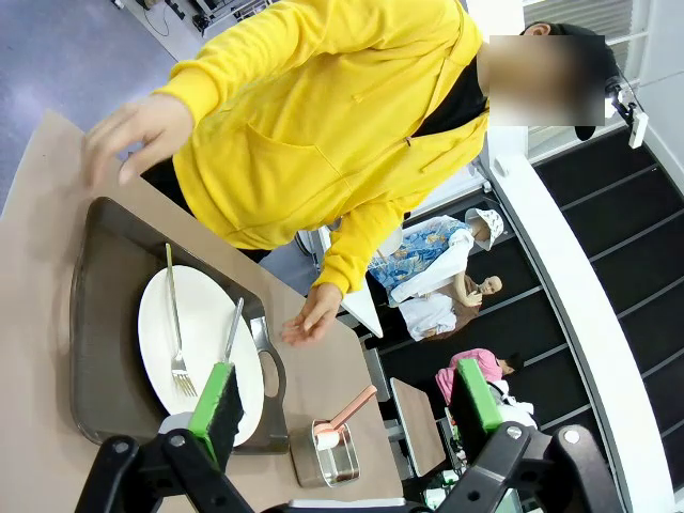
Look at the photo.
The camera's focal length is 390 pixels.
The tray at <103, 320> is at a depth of 1.2 feet.
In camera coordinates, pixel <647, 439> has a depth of 8.2 feet.
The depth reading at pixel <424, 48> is 1.8 feet.
